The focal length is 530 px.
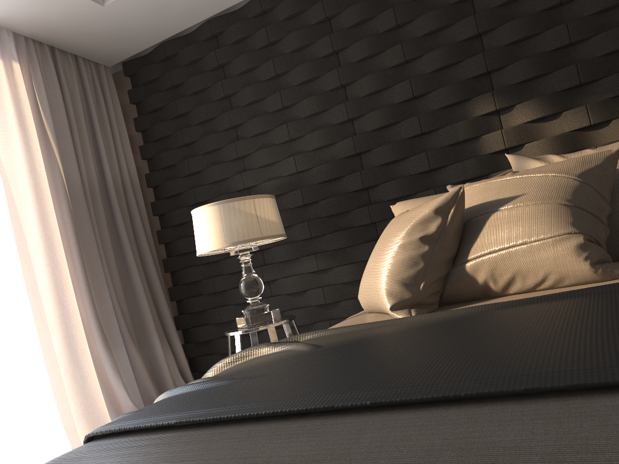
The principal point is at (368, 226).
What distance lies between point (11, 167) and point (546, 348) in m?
2.96

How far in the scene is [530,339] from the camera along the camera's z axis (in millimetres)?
971

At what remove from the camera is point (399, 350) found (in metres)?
1.13

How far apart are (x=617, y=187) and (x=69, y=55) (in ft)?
10.9

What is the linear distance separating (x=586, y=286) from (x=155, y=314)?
9.32 feet

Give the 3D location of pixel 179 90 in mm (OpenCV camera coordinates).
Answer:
(-1252, -908, 3540)

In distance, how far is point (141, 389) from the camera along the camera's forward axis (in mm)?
3206

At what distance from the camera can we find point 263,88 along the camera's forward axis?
10.6 ft

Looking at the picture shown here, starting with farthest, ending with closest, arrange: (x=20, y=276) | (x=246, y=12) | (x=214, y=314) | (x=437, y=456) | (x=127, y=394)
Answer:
(x=214, y=314) > (x=246, y=12) > (x=127, y=394) > (x=20, y=276) > (x=437, y=456)

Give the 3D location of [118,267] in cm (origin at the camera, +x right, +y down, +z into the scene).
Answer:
(-160, 26, 341)

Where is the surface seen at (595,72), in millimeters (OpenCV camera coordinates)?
(1053, -714, 2456)

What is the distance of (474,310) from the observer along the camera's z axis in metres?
1.38

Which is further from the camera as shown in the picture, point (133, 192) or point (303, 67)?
point (133, 192)

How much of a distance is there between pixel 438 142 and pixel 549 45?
0.70 metres

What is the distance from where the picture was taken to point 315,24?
10.1 ft

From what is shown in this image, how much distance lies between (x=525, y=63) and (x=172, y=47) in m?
2.28

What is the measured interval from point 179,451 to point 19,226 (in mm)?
2405

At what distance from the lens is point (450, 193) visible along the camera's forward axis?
171 centimetres

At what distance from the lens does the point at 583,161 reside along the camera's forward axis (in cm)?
174

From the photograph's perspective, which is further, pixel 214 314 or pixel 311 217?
pixel 214 314

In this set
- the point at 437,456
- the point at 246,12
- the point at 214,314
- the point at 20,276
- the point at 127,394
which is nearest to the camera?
the point at 437,456

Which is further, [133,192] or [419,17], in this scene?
[133,192]

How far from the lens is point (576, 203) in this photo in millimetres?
1618
